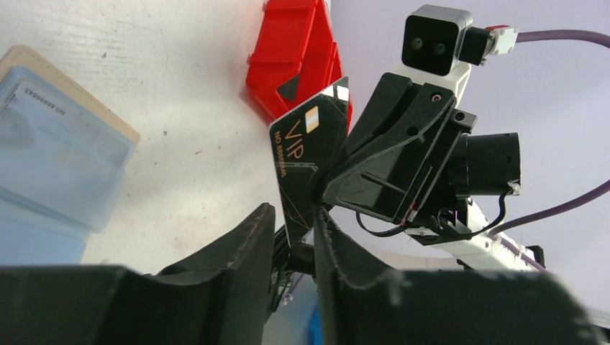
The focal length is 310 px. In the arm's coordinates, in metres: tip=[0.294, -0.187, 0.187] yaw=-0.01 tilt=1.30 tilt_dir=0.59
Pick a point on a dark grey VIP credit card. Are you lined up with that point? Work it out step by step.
Dark grey VIP credit card: at (308, 132)
Where the gripper would land if lowered vertically: (51, 175)
Gap right in the picture ~ 0.021 m
Gap up in the picture ~ 0.035 m
Picture right, in the arm's axes = (cos(yaw), sin(yaw)) = (cos(-0.01), sin(-0.01)) = (1.000, -0.010)
Picture up, in the arm's axes = (-sin(yaw), cos(yaw)) = (0.010, 1.000)
Move = gap right * picture right + gap up * picture up = 0.021 * (1.000, -0.010) + 0.035 * (0.010, 1.000) = (0.021, 0.035) m
New position = tip + move = (0.294, -0.187) + (0.021, 0.035) = (0.315, -0.152) m
Distance to move = sqrt(0.021**2 + 0.035**2) = 0.041 m
Lined up (within 0.02 m)? 0.041 >= 0.02, so no
